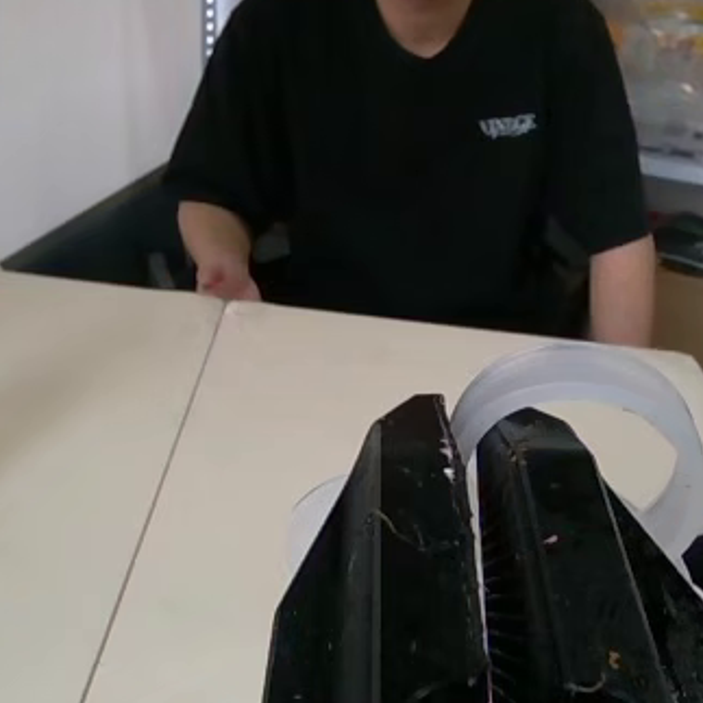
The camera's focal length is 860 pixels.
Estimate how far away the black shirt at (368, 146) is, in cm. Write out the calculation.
Real size ≈ 53.3 cm
Endpoints: (171, 161), (631, 127)
Size in the image = √((631 − 171)² + (161 − 127)²) = 461 px
Depth = focal length × real size ÷ size in the image = 860 × 53.3 ÷ 461 = 99.4 cm
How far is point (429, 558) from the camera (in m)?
0.07
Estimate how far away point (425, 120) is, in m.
0.95
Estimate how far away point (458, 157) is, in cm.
96.5
